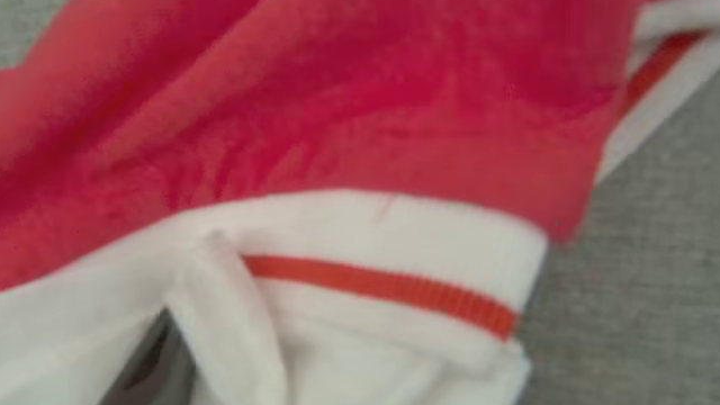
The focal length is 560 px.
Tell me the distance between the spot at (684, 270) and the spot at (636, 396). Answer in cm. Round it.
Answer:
2
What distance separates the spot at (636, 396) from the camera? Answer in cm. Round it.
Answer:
9
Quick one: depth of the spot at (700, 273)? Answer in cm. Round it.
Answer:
9
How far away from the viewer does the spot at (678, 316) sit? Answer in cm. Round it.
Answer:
9
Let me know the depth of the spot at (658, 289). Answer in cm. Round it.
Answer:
9
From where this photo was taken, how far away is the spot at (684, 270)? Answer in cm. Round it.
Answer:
9
